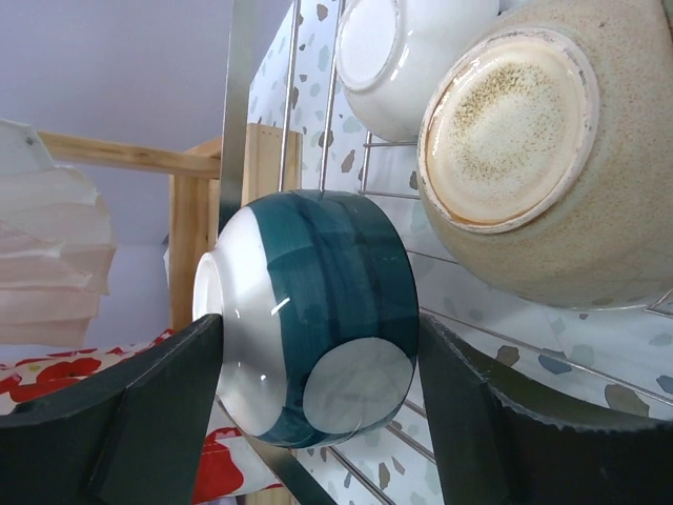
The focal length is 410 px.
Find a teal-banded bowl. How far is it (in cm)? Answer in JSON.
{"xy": [307, 278], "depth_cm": 13.1}
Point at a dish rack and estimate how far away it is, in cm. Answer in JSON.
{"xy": [578, 367], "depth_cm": 18.8}
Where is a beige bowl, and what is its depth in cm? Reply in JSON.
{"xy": [545, 146], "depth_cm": 10.9}
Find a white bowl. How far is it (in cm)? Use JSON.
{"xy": [398, 46], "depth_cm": 18.9}
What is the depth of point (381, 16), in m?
0.196
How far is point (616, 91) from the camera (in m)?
0.097
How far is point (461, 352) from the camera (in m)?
0.103
